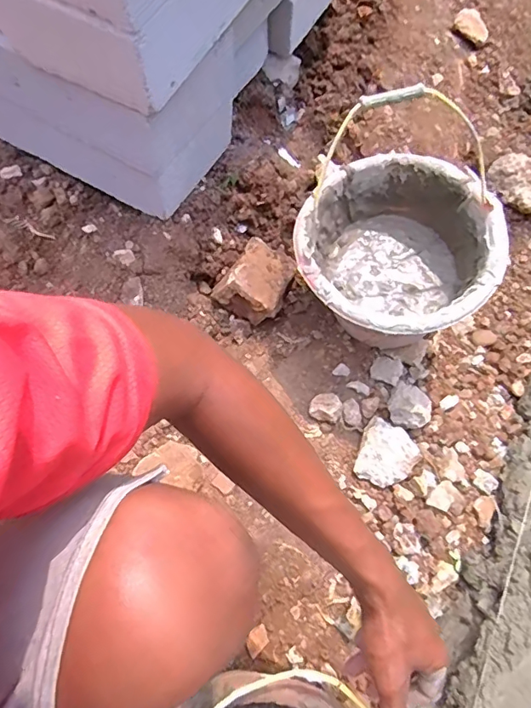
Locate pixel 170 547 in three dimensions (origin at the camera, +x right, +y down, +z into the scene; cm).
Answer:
(-4.6, 9.4, 23.7)

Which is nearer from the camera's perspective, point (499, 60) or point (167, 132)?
point (167, 132)

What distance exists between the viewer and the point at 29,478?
201mm

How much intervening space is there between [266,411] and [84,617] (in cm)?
16.7

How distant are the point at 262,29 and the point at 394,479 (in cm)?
72.4

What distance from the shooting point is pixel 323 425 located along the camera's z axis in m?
0.759

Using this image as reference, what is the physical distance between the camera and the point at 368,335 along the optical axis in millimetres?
817

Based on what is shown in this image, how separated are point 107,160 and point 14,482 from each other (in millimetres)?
590

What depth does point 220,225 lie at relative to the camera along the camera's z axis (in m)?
0.796

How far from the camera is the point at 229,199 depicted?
0.795 m

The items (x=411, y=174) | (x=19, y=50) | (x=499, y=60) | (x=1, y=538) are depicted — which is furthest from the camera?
(x=499, y=60)

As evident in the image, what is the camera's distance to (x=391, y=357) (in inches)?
31.62

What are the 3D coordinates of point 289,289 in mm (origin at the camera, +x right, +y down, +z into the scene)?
(42, -112, 849)

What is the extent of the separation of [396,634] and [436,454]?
385mm

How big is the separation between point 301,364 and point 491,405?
31.4 centimetres

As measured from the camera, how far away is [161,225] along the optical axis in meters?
0.748

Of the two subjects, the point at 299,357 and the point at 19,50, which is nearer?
the point at 19,50

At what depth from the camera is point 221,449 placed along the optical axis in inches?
13.38

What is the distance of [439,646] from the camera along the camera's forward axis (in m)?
0.411

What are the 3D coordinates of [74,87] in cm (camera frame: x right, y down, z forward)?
(-22.8, -31.8, 58.3)

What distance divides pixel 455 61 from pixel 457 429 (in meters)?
0.776

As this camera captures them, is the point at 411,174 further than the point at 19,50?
Yes

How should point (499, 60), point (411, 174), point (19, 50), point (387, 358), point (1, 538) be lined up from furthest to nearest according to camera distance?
point (499, 60), point (387, 358), point (411, 174), point (19, 50), point (1, 538)
